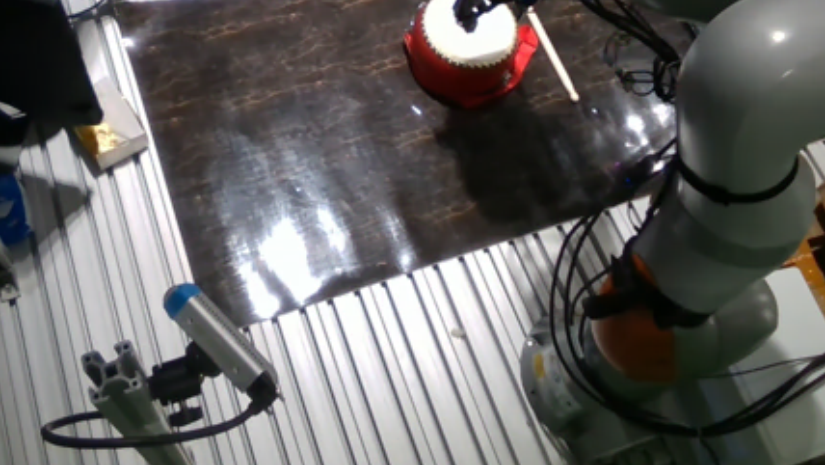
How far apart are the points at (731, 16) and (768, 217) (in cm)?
19.9
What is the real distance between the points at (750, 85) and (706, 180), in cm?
13.2
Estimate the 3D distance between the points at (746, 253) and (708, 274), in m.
0.05
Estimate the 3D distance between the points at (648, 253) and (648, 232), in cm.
2.4
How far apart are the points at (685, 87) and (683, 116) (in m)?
0.03
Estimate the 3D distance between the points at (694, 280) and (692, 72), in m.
0.26
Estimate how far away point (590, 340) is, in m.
0.99
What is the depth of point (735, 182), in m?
0.77
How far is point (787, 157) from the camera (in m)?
0.74
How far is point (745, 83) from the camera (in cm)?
70.1
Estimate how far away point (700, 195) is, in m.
0.83
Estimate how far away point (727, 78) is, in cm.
71.0
